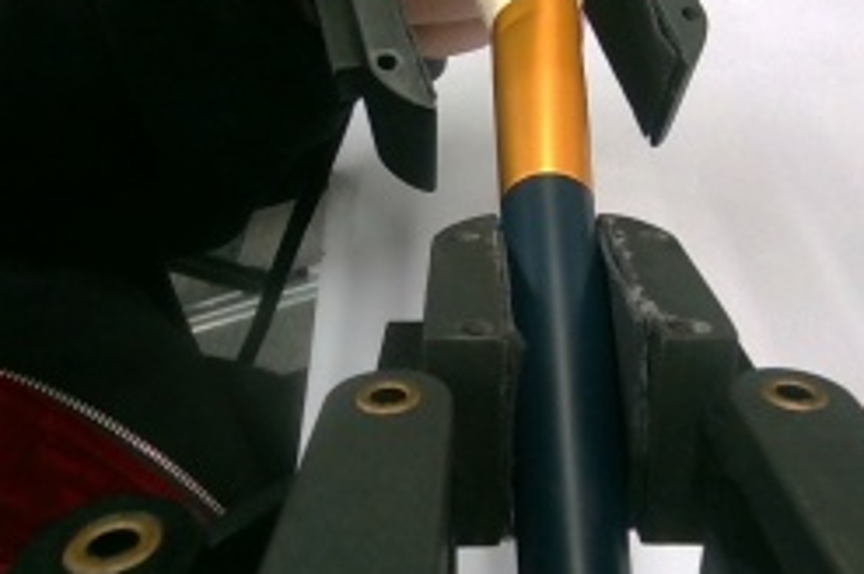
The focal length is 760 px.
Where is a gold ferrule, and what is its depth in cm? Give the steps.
Location: (540, 26)
Edge pixels: (493, 92), (584, 86)
Size in pixels = √((584 - 493)² + (92 - 86)²) = 91 px
True size ≈ 1.3 cm
Distance = focal length × true size / size in pixels = 760 × 1.3 / 91 = 10.9 cm
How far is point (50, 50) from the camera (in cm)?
28.8
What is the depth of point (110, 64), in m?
0.288
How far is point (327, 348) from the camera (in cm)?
30.9
